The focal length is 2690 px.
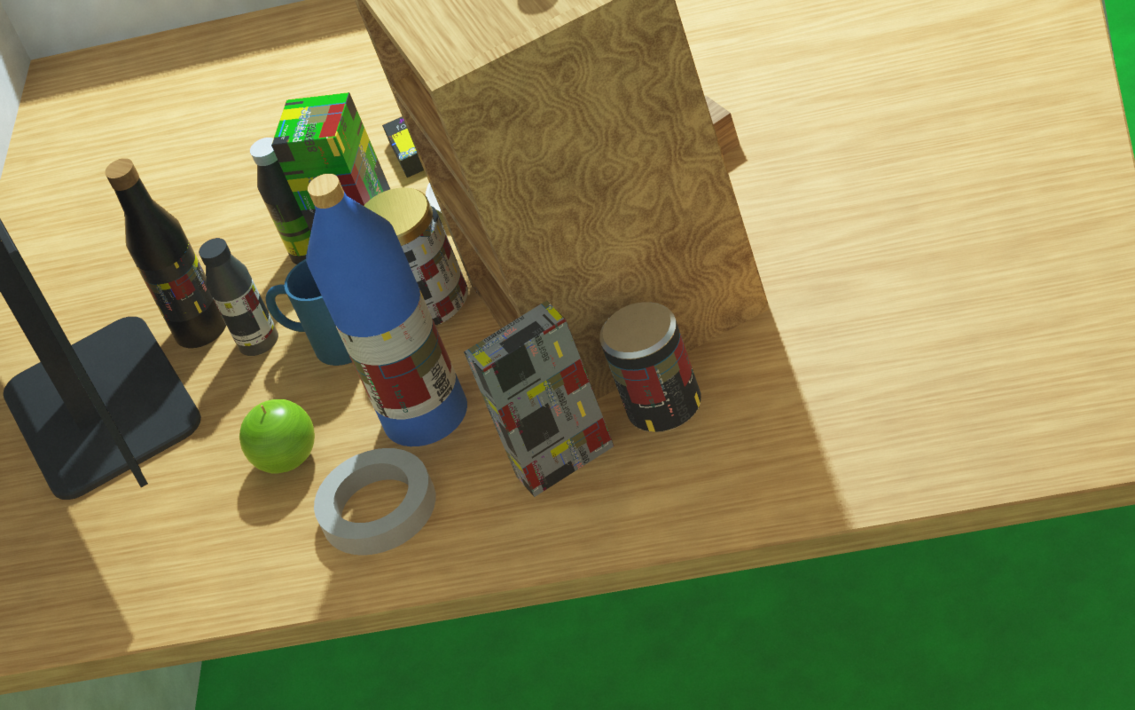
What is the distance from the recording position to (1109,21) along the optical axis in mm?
3936

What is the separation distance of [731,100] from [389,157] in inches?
15.37

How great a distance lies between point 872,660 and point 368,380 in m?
0.907

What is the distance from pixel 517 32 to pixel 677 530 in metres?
0.481

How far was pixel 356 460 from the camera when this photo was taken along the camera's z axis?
262.5 centimetres

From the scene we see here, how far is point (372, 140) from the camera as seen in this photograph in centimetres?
301.9

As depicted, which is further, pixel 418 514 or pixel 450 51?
pixel 418 514

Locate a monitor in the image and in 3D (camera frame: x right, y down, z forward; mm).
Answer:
[65,404], at (-516, 51, 2762)

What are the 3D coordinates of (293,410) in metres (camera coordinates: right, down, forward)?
(-0.270, 0.055, 2.647)

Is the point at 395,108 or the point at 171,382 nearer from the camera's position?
the point at 171,382

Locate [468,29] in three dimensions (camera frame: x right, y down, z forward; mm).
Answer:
(-88, -289, 2391)

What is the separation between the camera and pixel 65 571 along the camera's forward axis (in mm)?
2661

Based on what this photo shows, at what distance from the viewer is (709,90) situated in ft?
9.578

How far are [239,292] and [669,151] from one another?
1.717ft

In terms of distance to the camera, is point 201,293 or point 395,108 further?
point 395,108

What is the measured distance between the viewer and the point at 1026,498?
7.844ft

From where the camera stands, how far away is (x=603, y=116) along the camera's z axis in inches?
95.75

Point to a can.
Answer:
[650, 366]

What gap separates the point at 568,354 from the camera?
2.483 m
